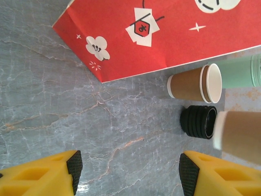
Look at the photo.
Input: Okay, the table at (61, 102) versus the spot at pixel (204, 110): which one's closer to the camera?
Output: The table at (61, 102) is in front.
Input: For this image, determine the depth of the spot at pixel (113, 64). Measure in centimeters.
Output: 21.3 centimeters.
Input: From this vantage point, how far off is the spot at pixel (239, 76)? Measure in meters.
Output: Roughly 0.507 meters.
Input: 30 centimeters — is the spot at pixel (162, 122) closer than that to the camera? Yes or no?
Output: No
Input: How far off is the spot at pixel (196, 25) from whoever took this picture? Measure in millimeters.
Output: It's 128 millimeters away.
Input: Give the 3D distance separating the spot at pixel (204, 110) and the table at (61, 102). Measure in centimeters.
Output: About 34.4 centimeters apart.
